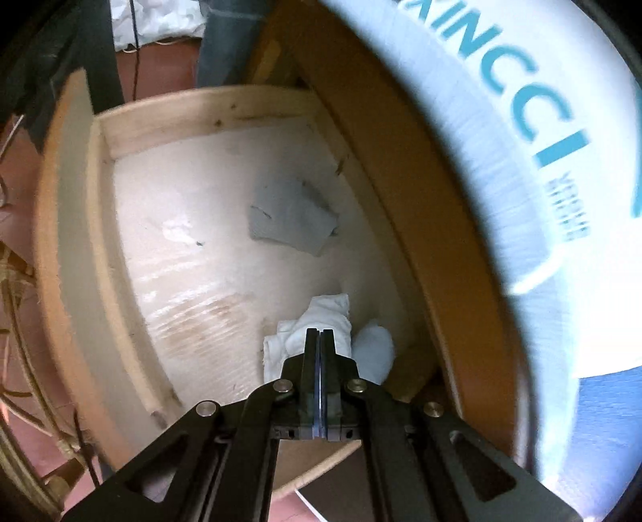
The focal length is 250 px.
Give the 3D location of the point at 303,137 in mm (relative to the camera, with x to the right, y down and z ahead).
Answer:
(-22, -168, 272)

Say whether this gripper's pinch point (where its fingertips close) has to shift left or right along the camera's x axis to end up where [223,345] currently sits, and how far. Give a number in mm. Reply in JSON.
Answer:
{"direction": "left", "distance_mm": 89}

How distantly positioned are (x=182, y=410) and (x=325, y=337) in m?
0.162

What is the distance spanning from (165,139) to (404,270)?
309 mm

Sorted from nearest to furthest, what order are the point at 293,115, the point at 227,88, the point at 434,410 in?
the point at 434,410 < the point at 227,88 < the point at 293,115

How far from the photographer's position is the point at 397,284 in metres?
0.299

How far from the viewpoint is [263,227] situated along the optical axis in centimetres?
23.1

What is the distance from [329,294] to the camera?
256mm

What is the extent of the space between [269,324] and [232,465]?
183mm

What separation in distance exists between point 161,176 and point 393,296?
291mm

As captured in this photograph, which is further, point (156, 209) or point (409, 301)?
point (409, 301)

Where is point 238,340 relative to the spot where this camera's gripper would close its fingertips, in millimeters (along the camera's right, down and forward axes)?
(-76, 24, 81)

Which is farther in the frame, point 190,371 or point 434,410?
point 190,371

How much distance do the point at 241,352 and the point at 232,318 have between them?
32 millimetres

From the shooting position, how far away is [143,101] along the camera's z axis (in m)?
0.132

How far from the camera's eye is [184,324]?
191 mm

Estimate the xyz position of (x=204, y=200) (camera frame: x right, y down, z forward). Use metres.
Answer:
(-0.109, -0.068, 0.206)

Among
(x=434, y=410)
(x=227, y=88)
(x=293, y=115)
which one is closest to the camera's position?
(x=434, y=410)

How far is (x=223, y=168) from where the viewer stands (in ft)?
0.712

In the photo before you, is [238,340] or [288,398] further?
[238,340]

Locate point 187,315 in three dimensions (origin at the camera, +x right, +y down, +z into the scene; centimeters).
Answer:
(-11.8, 3.7, 19.4)

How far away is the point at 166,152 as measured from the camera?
19.3 cm

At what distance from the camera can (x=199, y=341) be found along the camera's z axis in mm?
194

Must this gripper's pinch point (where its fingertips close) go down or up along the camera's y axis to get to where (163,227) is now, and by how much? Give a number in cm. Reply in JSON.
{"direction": "up", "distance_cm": 7.8}

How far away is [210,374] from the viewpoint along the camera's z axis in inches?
7.56

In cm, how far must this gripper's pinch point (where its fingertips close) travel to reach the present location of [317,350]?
2.4

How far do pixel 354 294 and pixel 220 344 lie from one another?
0.487 feet
